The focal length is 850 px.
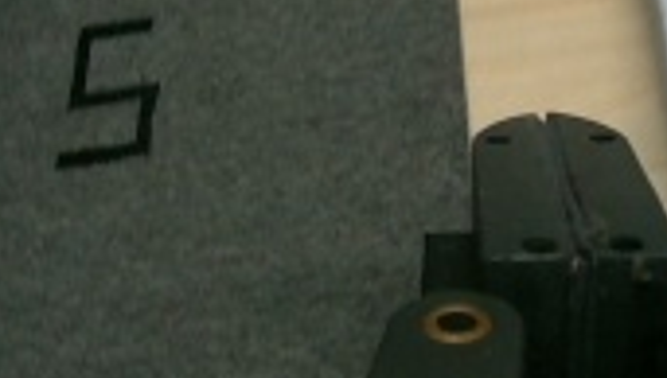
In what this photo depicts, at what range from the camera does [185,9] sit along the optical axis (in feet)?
3.645

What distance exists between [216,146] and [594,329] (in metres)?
0.955

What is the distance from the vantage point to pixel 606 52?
22.9cm

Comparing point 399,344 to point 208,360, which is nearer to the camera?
point 399,344

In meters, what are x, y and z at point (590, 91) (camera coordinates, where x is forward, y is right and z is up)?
(0.226, 0.072, 0.027)

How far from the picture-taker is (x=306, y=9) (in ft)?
3.473

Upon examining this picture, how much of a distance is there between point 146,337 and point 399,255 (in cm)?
28.2

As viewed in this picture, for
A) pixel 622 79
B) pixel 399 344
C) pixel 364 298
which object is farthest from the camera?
pixel 364 298

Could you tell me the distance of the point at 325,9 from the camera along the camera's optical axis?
1.050m

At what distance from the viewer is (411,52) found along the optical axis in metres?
0.992

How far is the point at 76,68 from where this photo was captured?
3.678 ft

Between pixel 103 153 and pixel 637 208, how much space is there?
40.07 inches

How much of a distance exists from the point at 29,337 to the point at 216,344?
0.709ft

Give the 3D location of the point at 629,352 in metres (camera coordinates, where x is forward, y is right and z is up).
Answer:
(0.078, 0.028, -0.016)

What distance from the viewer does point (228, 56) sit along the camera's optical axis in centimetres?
106.3

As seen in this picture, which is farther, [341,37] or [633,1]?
[341,37]

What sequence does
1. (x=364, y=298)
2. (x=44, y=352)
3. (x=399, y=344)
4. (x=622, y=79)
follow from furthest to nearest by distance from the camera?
(x=44, y=352) > (x=364, y=298) > (x=622, y=79) > (x=399, y=344)

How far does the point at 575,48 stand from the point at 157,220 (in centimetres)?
81.6

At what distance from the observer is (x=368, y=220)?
0.928 meters

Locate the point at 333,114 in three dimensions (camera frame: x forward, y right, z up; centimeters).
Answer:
(98.9, 0.3, 8.6)

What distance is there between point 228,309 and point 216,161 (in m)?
0.178

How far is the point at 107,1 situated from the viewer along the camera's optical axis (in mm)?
1152

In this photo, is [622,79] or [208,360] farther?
[208,360]
